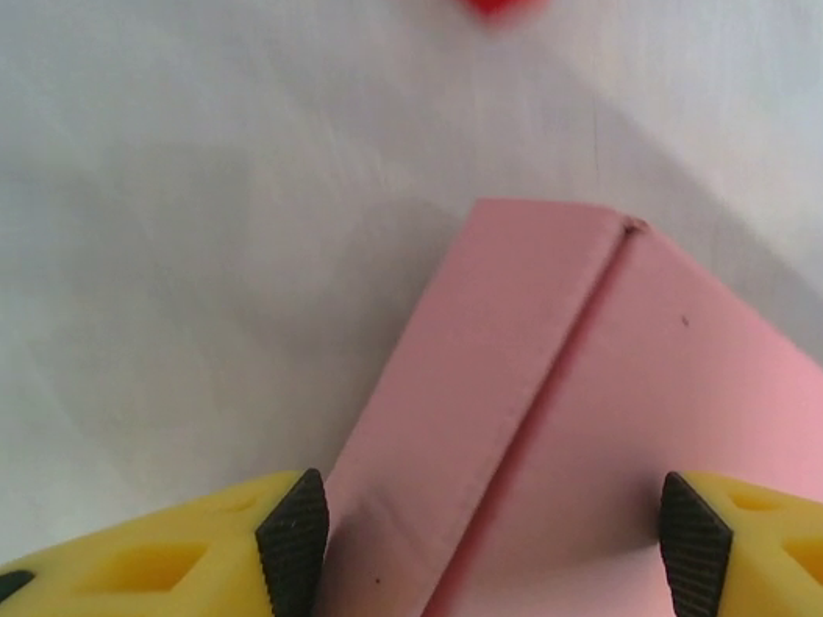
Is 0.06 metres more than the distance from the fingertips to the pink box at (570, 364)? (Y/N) Y
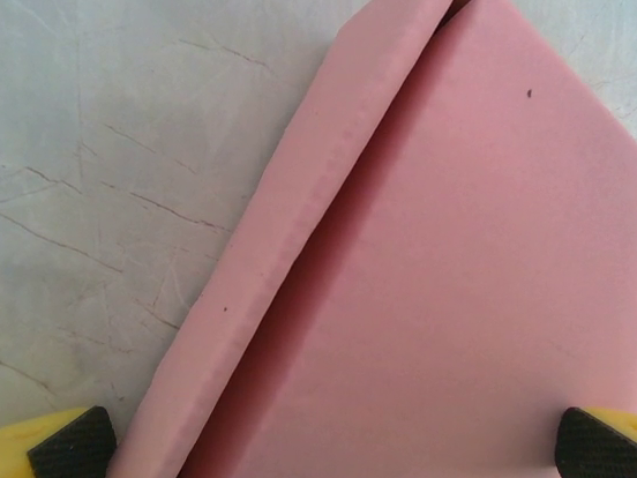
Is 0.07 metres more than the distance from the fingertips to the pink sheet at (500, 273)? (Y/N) Y
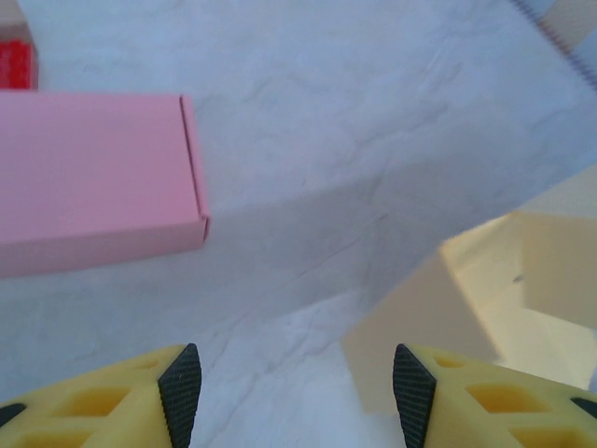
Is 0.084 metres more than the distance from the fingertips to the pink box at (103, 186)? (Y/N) N
